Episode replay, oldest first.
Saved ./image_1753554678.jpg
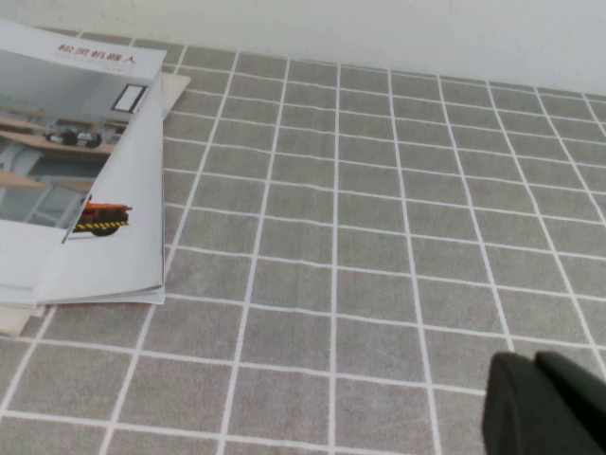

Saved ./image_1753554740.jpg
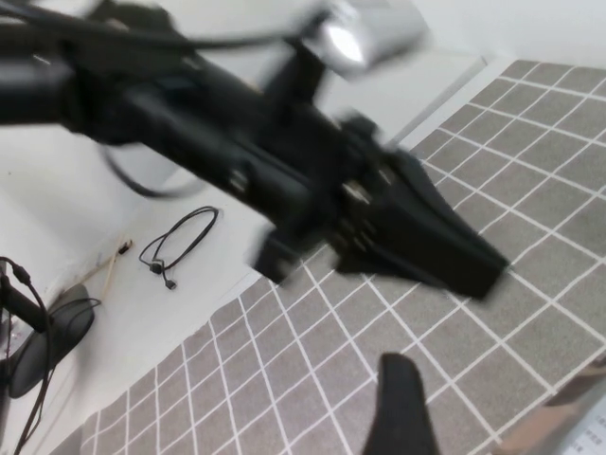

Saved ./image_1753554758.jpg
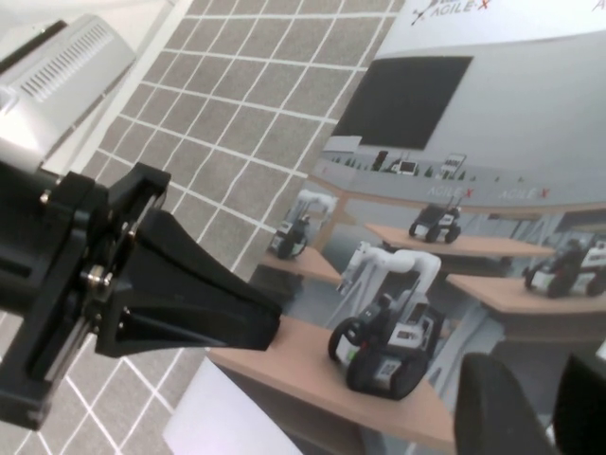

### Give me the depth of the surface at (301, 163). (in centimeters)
Approx. 33.7 centimeters.

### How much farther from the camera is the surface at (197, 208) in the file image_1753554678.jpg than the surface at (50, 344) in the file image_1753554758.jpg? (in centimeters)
10.5 centimeters.

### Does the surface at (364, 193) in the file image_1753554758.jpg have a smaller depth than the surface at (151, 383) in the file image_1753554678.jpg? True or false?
False.

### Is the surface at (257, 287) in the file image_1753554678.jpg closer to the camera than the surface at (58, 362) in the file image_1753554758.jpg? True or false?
False.

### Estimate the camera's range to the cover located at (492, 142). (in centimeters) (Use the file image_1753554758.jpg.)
Approx. 22.6 centimeters.

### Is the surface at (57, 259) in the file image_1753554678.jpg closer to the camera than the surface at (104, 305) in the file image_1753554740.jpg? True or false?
True.

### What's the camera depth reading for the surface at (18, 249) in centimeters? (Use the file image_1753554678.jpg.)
Approx. 24.8 centimeters.

